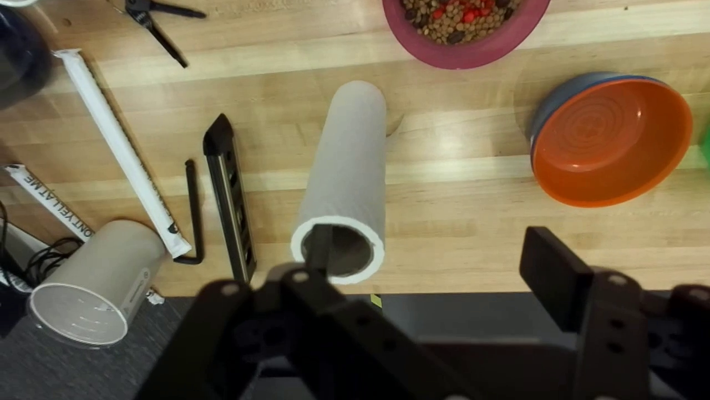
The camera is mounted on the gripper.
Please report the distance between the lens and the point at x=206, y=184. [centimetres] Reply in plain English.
The distance between the lens and the point at x=206, y=184 is 46.6 centimetres.
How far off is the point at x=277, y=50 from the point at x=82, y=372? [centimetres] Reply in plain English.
The vector from the point at x=82, y=372 to the point at x=277, y=50 has a length of 292.1 centimetres.
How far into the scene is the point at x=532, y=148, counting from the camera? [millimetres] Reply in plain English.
From the lens, the point at x=532, y=148 is about 343 millimetres away.
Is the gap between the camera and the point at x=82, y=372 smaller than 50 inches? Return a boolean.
False
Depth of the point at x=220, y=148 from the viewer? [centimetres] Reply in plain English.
The z-distance from the camera to the point at x=220, y=148 is 38.5 centimetres.
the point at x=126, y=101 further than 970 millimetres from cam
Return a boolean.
False
